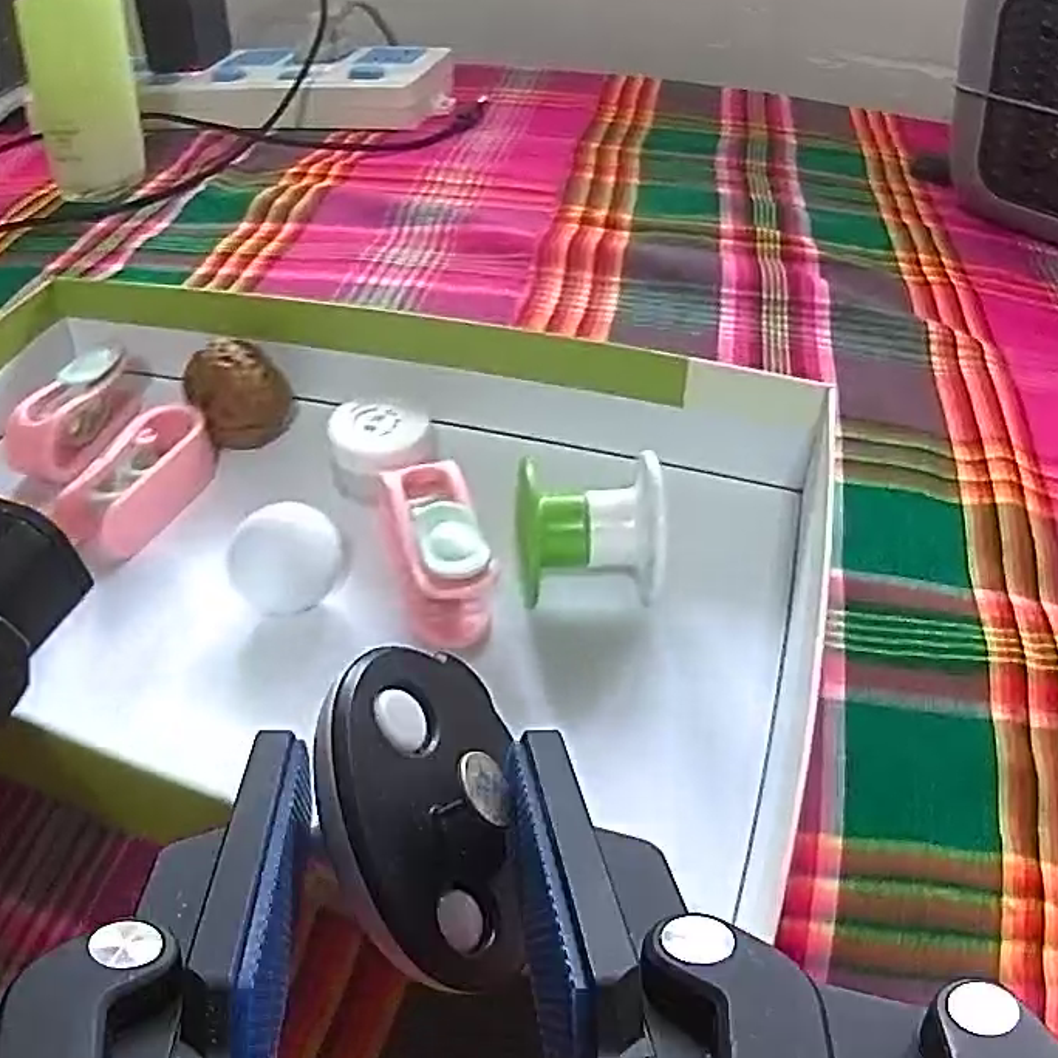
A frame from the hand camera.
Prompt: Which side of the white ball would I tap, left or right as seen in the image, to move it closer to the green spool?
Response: left

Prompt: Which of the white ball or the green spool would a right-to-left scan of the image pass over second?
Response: the white ball

